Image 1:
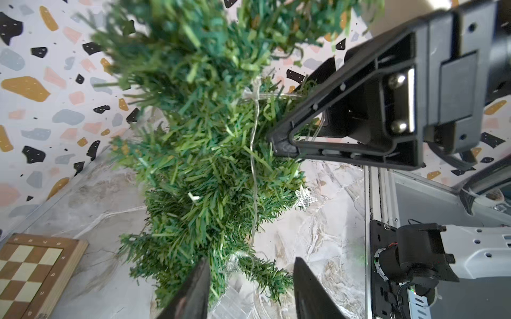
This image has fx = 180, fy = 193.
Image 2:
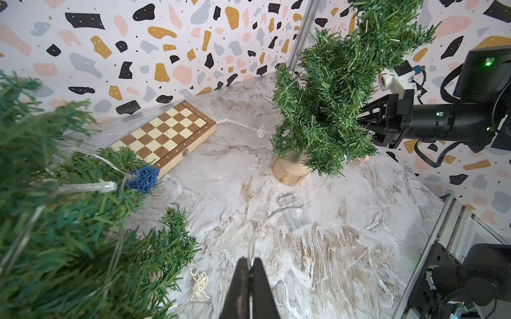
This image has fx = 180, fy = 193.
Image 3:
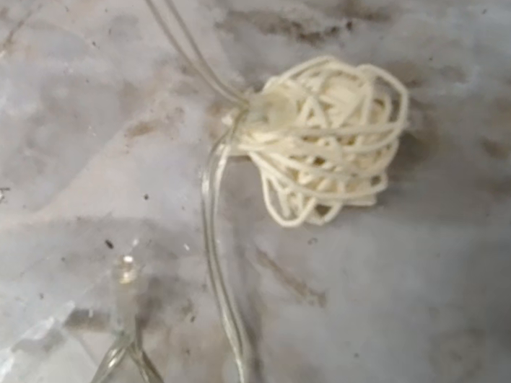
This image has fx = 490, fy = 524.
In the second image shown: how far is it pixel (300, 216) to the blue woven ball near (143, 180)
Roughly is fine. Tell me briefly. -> Close to 354 mm.
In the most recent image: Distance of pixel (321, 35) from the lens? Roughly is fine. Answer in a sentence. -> Its depth is about 121 mm.
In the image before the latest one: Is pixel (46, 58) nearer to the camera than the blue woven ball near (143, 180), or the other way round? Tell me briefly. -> The blue woven ball near (143, 180), I think.
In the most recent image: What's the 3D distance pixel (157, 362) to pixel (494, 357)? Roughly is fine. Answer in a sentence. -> That's roughly 73 mm.
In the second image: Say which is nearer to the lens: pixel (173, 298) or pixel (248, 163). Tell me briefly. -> Closer: pixel (173, 298)
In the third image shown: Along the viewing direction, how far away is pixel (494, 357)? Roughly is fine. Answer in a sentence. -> Its depth is about 111 mm.
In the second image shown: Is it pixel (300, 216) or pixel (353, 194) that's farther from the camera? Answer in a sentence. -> It's pixel (353, 194).
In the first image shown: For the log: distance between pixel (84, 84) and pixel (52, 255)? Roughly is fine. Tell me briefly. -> Around 347 mm.
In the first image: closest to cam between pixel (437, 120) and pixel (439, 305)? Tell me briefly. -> Pixel (437, 120), I think.
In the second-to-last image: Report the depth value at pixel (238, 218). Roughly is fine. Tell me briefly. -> Maybe 402 mm.
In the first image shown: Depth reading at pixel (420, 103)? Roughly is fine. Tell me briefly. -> Approximately 76 mm.
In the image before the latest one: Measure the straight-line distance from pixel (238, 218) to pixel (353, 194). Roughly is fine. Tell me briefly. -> Just about 335 mm.
